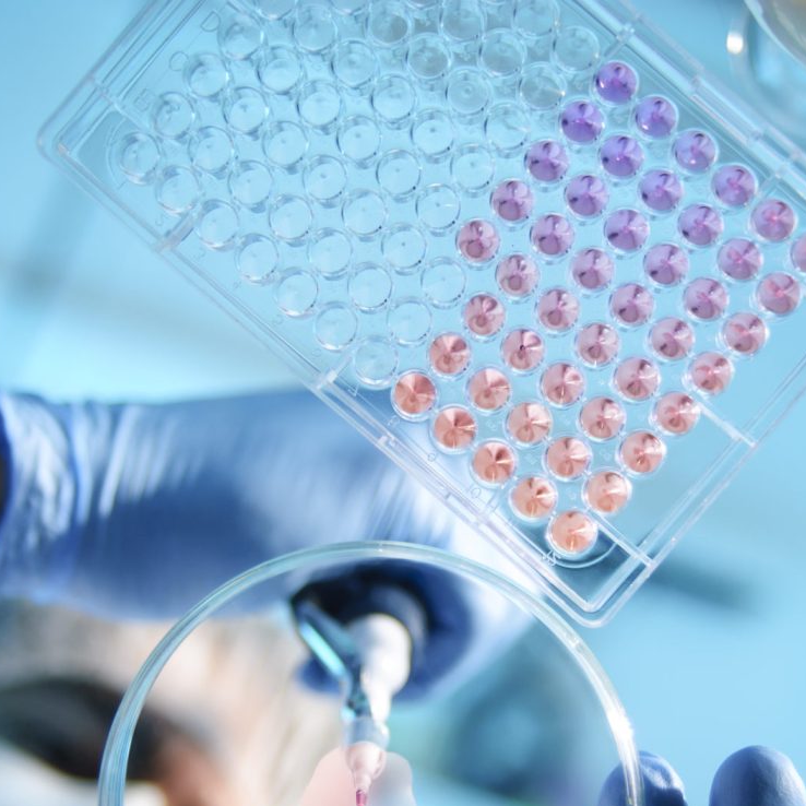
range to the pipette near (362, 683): 48.8 centimetres
